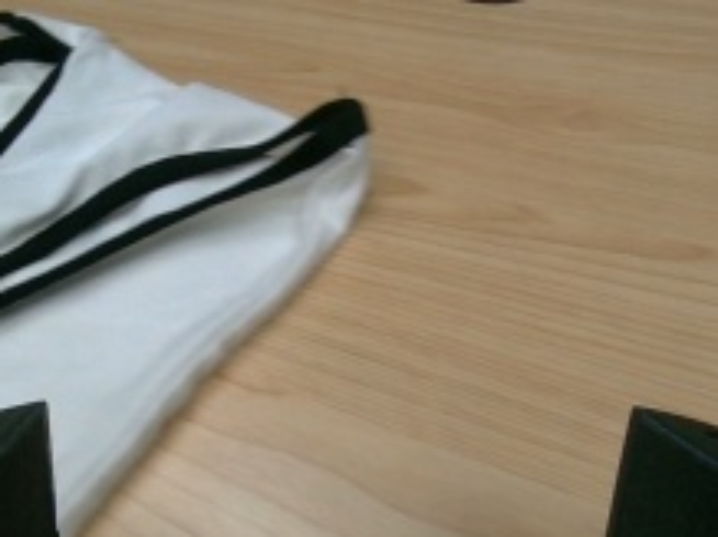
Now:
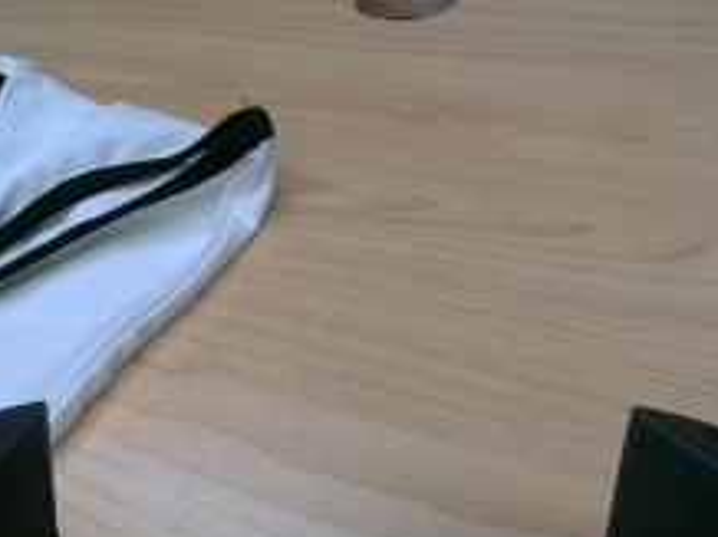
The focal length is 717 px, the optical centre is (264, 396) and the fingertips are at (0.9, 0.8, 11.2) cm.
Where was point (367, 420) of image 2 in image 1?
[470, 459]
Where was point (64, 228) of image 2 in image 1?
[137, 221]
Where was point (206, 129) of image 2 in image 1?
[292, 119]
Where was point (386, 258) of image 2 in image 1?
[490, 275]
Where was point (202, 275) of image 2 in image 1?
[289, 282]
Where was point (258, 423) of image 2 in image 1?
[353, 457]
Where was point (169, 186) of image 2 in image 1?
[255, 180]
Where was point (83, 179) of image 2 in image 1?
[159, 166]
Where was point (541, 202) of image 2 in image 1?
[659, 221]
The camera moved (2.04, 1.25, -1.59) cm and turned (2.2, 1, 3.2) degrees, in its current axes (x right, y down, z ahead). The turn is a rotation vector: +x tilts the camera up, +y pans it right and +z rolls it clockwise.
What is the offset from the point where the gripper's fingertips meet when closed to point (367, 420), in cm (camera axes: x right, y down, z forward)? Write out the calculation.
In image 1: (470, 459)
Lens distortion: small
Without the rotation = (470, 459) rotated by (-2.2, -1, -3.2) degrees = (461, 475)
Disparity in x = 461 - 367 = 94 px
Pixels from centre = 461 - 264 = 197 px
Depth = (focal length * move right - pixels from centre * move ahead) / disparity = (717 * 2.04 - 197 * (-1.59)) / 94 = (1462.68 - (-313.23)) / 94 = 1775.91 / 94 = 18.9 cm
Right of the camera = (x - centre x) * depth / focal length = (367 - 264) * 18.9 / 717 = 2.7 cm
Down from the camera = (y - centre y) * depth / focal length = (420 - 396) * 18.9 / 717 = 0.6 cm
From the fingertips = (right, down, depth) - fingertips = (2.7, 0.6, 18.9) - (0.9, 0.8, 11.2) = (1.8, -0.2, 7.7) cm
Between the fingers? no
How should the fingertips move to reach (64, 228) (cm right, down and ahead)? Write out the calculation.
In image 1: (137, 221)
Lens distortion: small
Without the rotation = (137, 221) rotated by (-2.2, -1, -3.2) degrees = (116, 257)
Disparity in x = 116 - 64 = 52 px
Pixels from centre = 116 - 264 = -148 px
Depth = (focal length * move right - pixels from centre * move ahead) / disparity = (717 * 2.04 - (-148) * (-1.59)) / 52 = (1462.68 - 235.32) / 52 = 1227.36 / 52 = 23.6 cm
Right of the camera = (x - centre x) * depth / focal length = (64 - 264) * 23.6 / 717 = -6.6 cm
Down from the camera = (y - centre y) * depth / focal length = (228 - 396) * 23.6 / 717 = -5.5 cm
From the fingertips = (right, down, depth) - fingertips = (-6.6, -5.5, 23.6) - (0.9, 0.8, 11.2) = (-7.5, -6.3, 12.4) cm
Between the fingers? no
